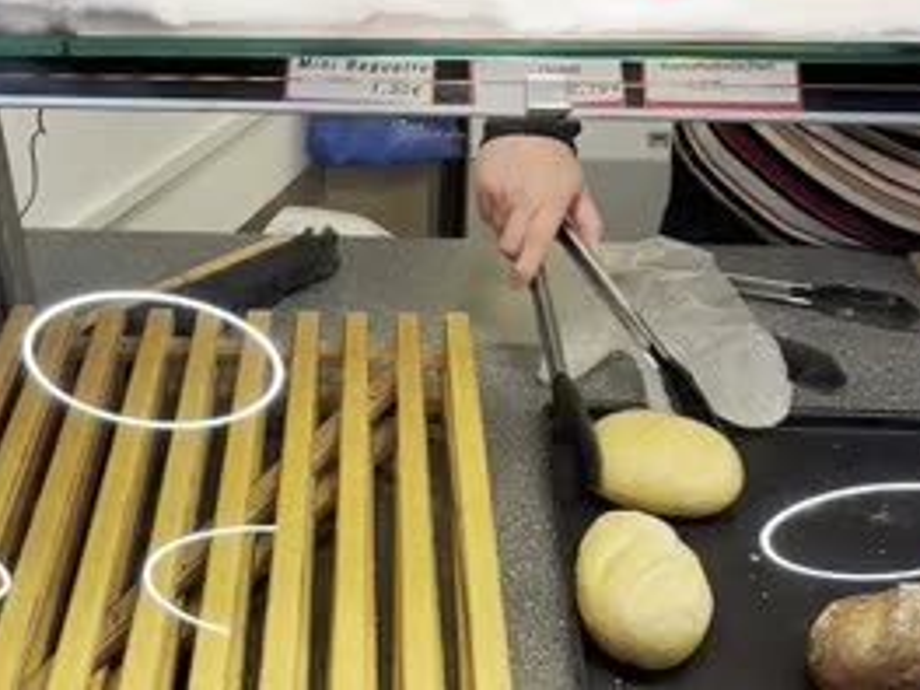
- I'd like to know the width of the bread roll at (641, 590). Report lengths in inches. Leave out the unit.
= 3.3
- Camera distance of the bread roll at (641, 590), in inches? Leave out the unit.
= 50.1
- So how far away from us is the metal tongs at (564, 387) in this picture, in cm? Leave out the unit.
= 154.0
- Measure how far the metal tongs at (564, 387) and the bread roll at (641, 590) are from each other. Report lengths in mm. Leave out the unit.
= 289
